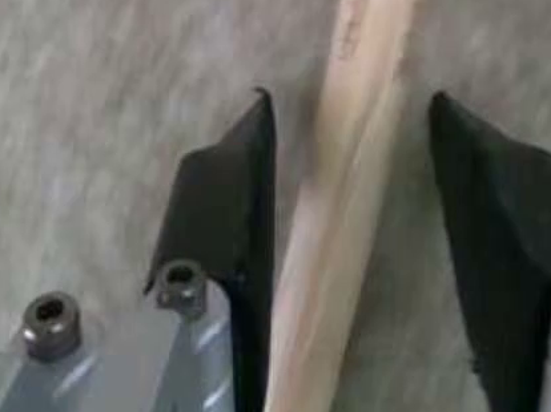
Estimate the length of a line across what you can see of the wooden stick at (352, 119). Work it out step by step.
True size ~ 1.6 cm
Opposite edges: (315, 111), (396, 130)
Size in pixels = sqrt((396 - 315)**2 + (130 - 111)**2) = 83 px
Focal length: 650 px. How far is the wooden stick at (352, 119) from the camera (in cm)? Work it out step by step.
Depth = focal length * true size / size in pixels = 650 * 1.6 / 83 = 12.5 cm
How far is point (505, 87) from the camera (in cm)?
12.3
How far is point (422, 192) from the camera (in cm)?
12.6
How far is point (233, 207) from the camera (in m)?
0.094
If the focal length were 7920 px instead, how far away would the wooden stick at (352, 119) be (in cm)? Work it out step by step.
Depth = focal length * true size / size in pixels = 7920 * 1.6 / 83 = 152.7 cm
